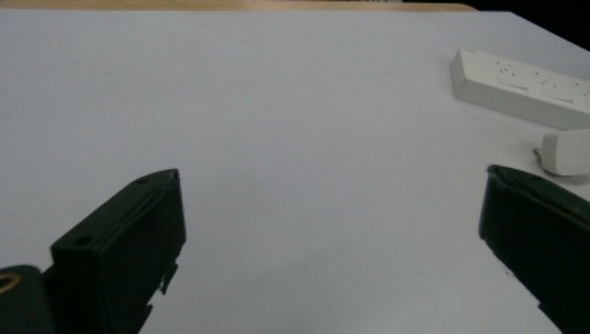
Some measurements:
(1) Please verify whether the lens is less than 21 centimetres from pixel x=511, y=67.
[A] Yes
[B] No
Solution: B
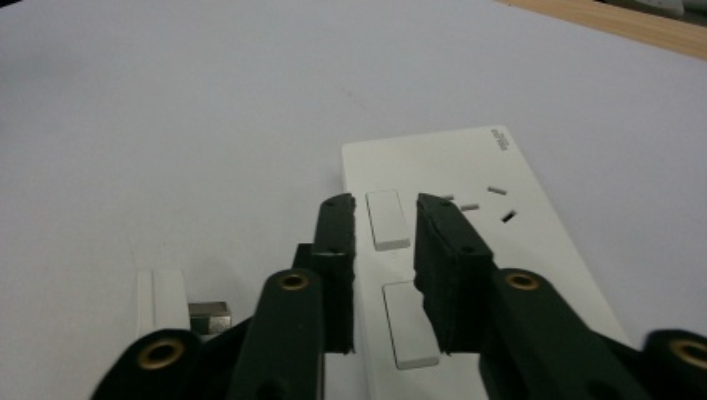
(2) Please verify whether the lens is less than 20 centimetres from pixel x=459, y=237.
[A] Yes
[B] No
Solution: A
